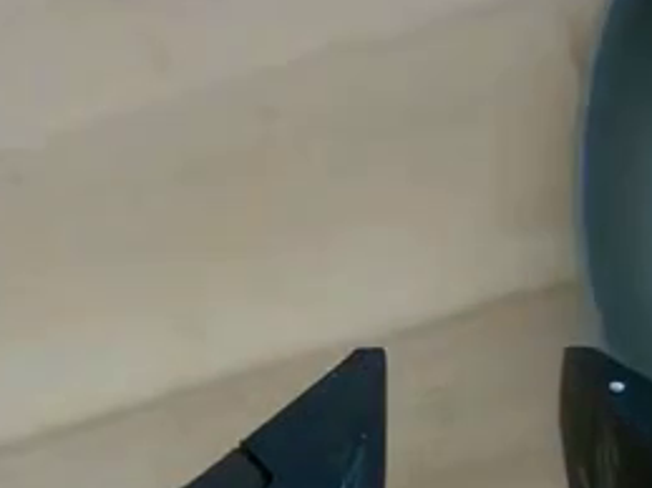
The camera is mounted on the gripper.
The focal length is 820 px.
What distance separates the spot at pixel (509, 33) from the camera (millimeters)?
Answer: 165mm.
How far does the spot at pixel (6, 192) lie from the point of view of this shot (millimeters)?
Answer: 180mm.
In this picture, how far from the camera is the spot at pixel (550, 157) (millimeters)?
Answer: 161mm.
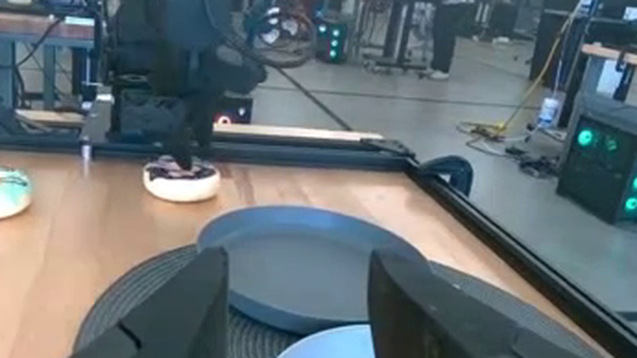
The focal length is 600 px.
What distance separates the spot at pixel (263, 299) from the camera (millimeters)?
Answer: 444mm.
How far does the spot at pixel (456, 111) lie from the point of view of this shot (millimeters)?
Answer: 3773mm.
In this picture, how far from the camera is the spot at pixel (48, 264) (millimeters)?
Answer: 452mm.
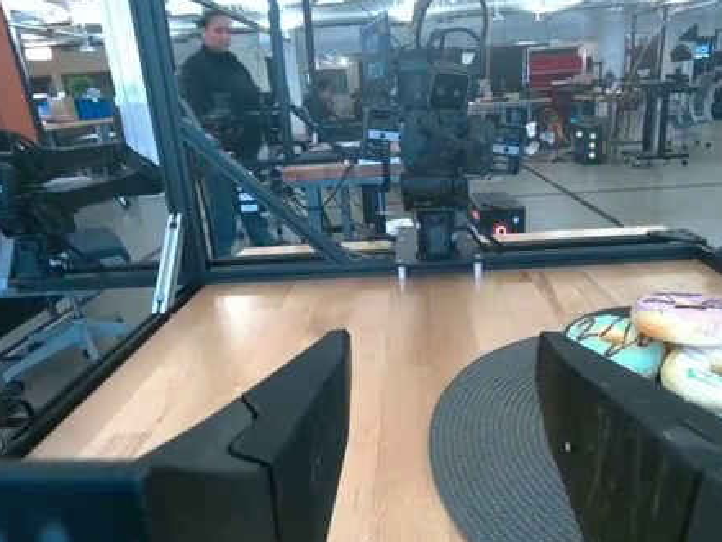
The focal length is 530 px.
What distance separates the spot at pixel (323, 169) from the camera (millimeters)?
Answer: 1823mm.
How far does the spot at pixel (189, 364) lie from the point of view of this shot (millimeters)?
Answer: 549mm.
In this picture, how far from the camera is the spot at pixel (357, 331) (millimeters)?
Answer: 592mm.
